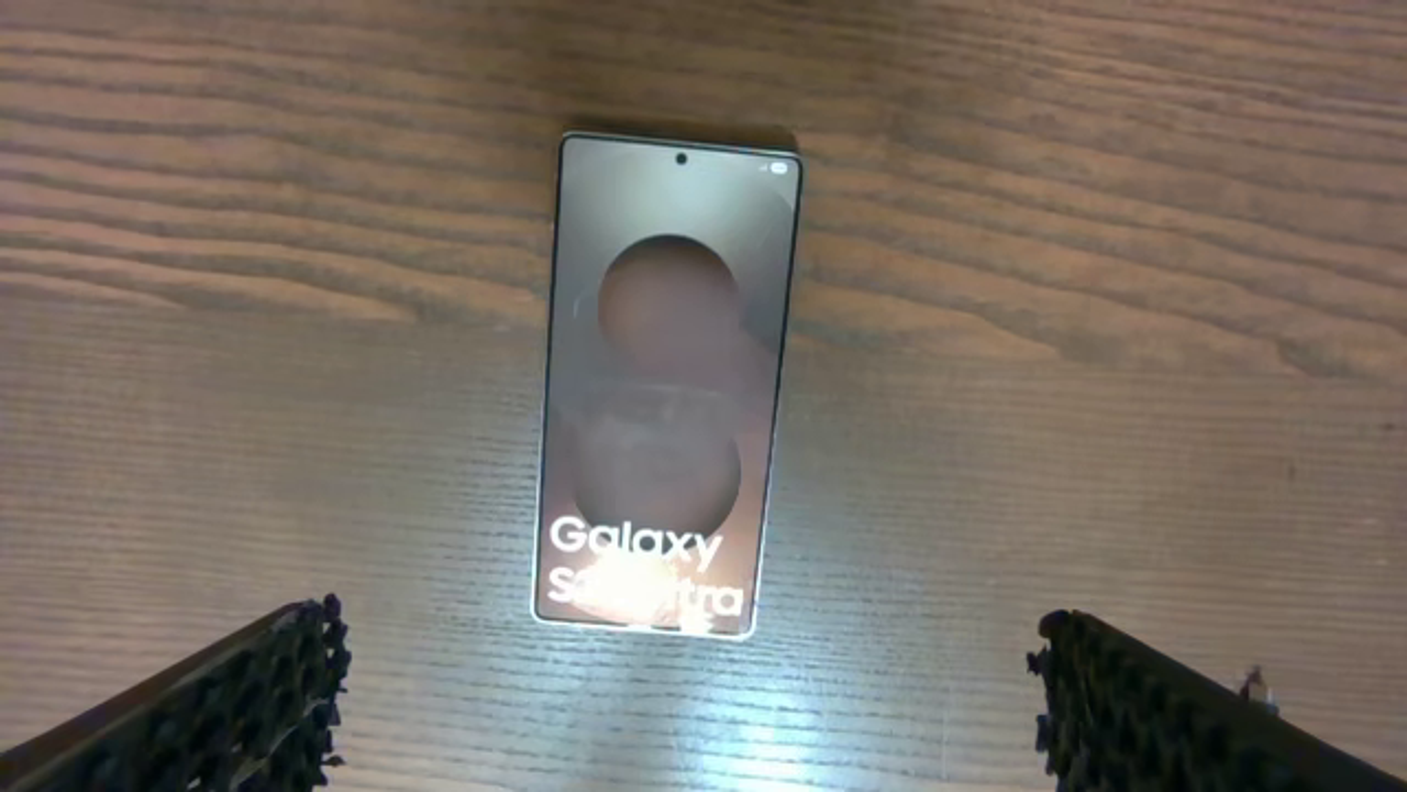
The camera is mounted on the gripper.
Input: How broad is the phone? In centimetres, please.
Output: about 7.4 centimeters
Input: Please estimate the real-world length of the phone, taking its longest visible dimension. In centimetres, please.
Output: about 16.0 centimeters
